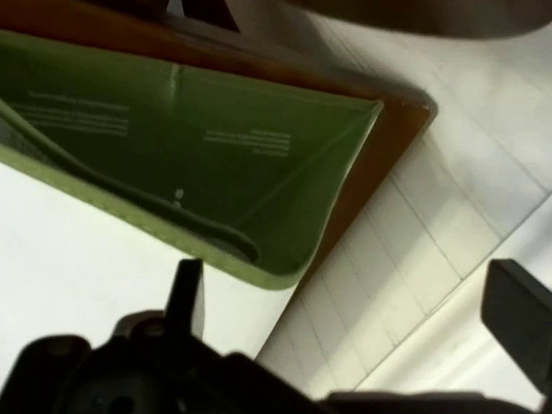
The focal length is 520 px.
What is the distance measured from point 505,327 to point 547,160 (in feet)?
0.768

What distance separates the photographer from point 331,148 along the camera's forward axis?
1.223 feet

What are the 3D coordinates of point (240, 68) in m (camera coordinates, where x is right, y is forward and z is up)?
(-0.023, 0.327, 0.087)

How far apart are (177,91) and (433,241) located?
23.0 centimetres

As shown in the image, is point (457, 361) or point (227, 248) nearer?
point (227, 248)

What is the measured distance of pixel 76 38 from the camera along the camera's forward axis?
28.2 cm

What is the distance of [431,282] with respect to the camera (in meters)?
0.412

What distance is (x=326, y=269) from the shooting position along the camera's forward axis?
1.709 feet

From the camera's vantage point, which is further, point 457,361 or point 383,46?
point 383,46

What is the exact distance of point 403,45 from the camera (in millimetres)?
468

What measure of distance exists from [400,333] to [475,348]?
0.228ft

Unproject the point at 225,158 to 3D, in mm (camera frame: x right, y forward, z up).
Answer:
(-34, 348, 32)

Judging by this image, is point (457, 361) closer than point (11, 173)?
No

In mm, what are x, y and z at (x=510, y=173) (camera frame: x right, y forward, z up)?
(160, 367, 23)

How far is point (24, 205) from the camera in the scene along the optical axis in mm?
216

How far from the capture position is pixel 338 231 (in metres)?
0.494

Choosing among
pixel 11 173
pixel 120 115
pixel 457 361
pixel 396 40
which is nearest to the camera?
pixel 11 173

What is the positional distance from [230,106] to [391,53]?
21.0 centimetres

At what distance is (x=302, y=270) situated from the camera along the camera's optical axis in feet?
0.700

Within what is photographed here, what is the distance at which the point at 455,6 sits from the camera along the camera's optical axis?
0.440 feet

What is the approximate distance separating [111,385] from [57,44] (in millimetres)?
226

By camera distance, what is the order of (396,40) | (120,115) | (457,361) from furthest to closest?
1. (396,40)
2. (457,361)
3. (120,115)

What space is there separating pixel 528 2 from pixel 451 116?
0.297m
